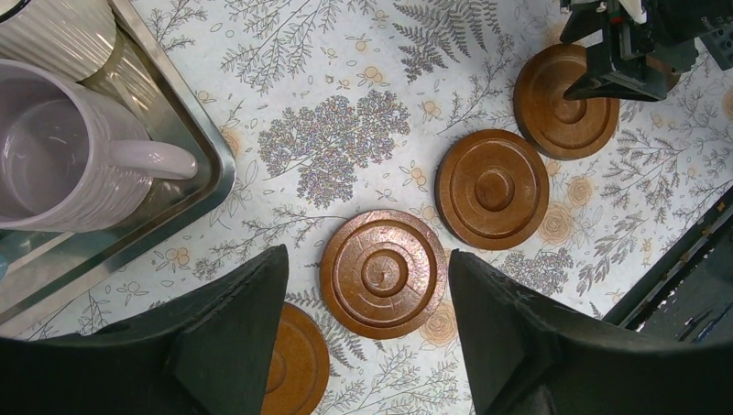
Does the camera see the ribbed pale cup located at 47,24 at a greater distance than the lilac cup located at 38,161? Return a boolean.

False

How far does pixel 433,285 lie from the point of view of this shot?

It's about 342 mm away.

Camera distance of pixel 641,62?

Pixel 641,62 sits about 265 mm away.

Is the gap between the camera and pixel 115,224 smaller than 200 mm? Return a boolean.

False

